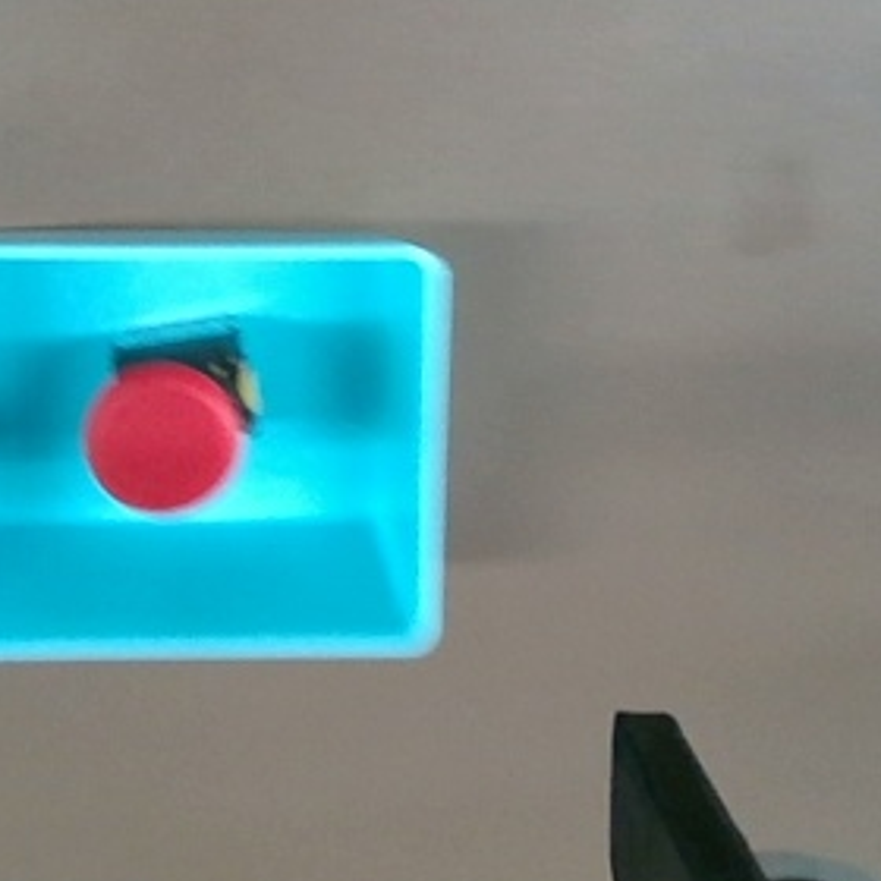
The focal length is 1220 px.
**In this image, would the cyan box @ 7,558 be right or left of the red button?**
Left

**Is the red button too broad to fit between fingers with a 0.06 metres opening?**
Nope

